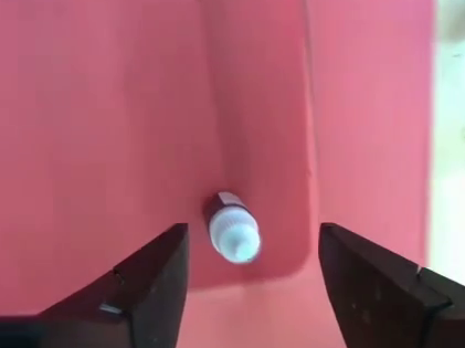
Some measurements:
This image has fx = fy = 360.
Report the distance the small white-capped bottle at column 233, row 228 lies ahead of the fingertips along the gripper's heading.
approximately 1.4 cm
For alignment with the small white-capped bottle at column 233, row 228, what lateral step should the arm take?
0.9 cm to the left
